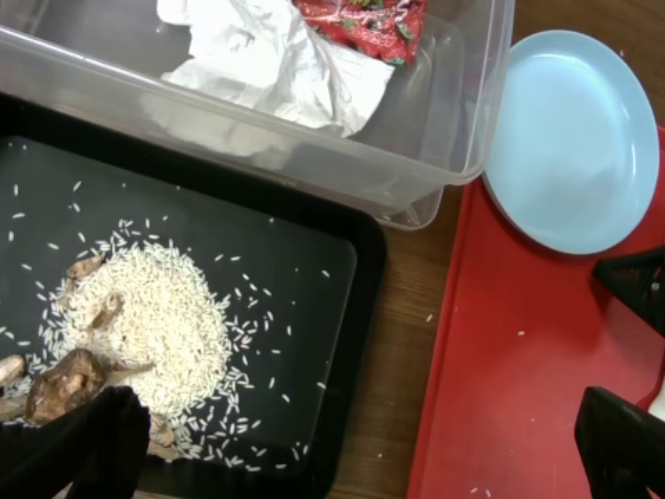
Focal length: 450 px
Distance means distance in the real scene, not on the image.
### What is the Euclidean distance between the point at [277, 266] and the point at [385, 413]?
Best guess: 0.128 m.

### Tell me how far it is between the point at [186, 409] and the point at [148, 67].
The distance is about 0.234 m.

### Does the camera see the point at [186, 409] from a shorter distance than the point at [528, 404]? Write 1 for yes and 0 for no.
1

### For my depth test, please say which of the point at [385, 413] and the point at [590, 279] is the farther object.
The point at [590, 279] is more distant.

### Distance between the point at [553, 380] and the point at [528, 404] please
0.029 m or so.

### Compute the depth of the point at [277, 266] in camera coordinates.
Approximately 0.316 m.

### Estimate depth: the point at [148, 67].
0.323 m, roughly.

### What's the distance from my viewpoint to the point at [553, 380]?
Maybe 0.343 m.

